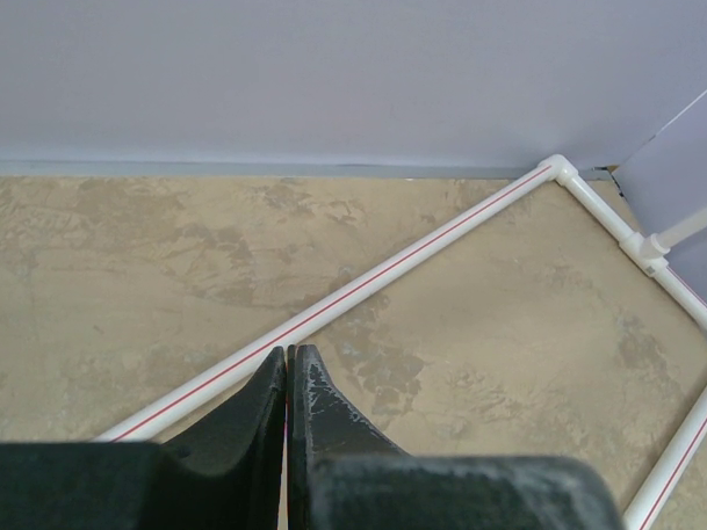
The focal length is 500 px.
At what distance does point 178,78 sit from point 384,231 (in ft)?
0.995

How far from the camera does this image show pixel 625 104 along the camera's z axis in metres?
0.770

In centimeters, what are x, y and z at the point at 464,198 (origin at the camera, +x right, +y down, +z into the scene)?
(15.9, -9.5, 73.4)

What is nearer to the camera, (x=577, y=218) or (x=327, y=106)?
(x=327, y=106)

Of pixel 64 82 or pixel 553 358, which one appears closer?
pixel 64 82

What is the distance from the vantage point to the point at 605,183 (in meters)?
0.901

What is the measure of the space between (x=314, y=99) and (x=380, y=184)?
0.526ft

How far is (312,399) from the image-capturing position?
0.097 meters

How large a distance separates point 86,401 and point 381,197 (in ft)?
1.407

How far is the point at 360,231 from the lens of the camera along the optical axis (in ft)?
2.084

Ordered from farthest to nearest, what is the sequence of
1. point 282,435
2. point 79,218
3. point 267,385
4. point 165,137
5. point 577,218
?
point 577,218 > point 165,137 > point 79,218 > point 267,385 > point 282,435

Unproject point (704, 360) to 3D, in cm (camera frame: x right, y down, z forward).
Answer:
(50.0, 13.7, 73.7)

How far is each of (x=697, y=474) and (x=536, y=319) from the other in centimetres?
26.1

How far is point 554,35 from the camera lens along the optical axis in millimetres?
599

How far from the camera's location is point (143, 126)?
54.1cm

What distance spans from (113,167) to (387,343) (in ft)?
1.218

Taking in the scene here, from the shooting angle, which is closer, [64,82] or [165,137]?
[64,82]

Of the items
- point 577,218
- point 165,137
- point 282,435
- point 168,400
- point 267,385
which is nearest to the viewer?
point 282,435

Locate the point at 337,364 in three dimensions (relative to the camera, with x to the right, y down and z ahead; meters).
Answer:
(-0.018, 0.106, 0.529)

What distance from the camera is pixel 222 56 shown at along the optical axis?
1.613ft

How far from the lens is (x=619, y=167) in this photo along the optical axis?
36.91 inches

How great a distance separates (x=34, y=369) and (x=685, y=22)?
83.1 centimetres

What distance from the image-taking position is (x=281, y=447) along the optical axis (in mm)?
75
